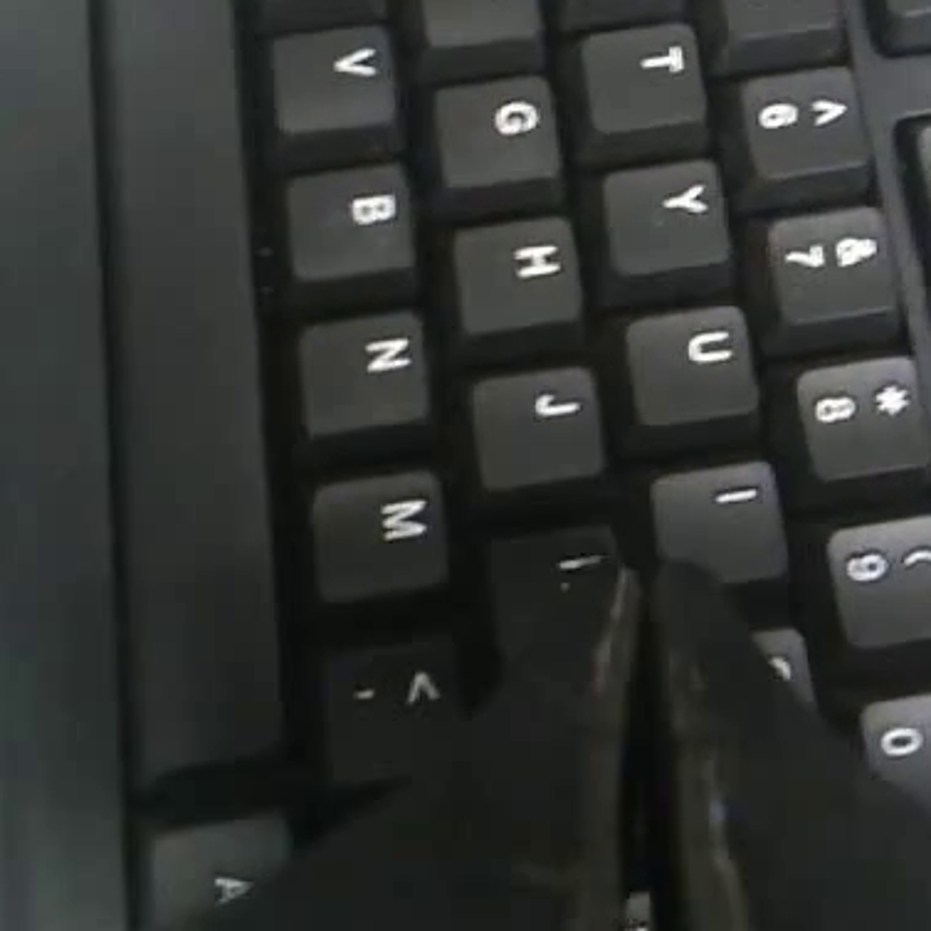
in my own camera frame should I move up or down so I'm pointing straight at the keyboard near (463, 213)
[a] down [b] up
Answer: b
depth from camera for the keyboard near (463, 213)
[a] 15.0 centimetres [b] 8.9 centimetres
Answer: a
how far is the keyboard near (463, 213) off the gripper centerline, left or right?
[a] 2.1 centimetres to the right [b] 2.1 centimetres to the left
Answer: b
